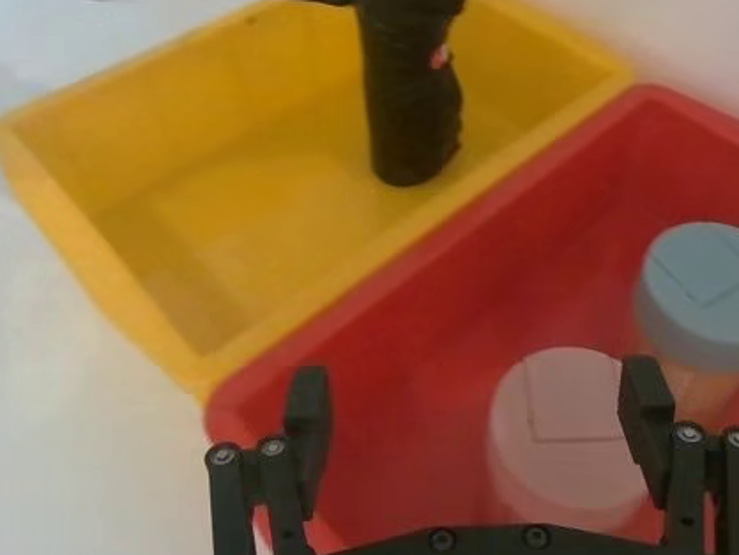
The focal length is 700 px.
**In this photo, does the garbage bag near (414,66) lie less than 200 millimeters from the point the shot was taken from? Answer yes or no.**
no

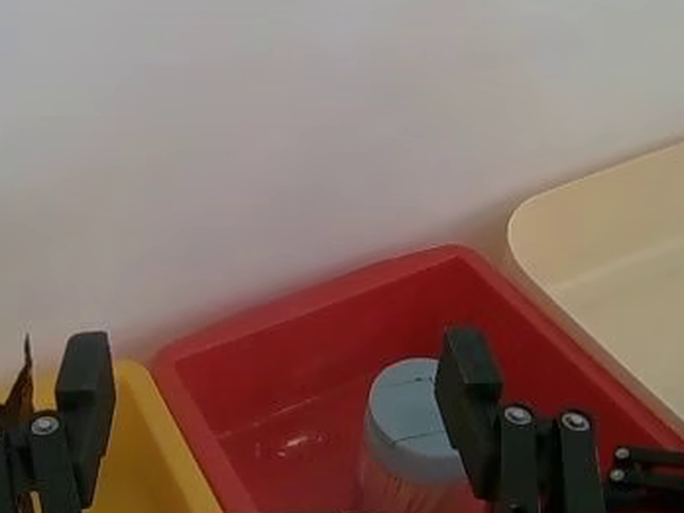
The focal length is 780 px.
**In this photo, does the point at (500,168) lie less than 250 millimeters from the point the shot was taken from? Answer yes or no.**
no

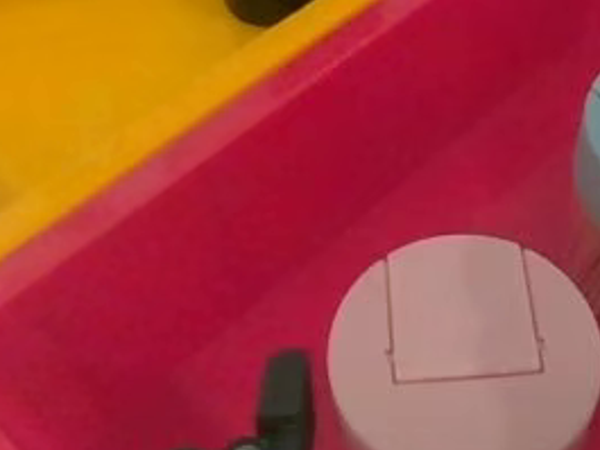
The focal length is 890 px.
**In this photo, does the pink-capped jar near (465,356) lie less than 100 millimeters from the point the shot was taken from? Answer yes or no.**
no

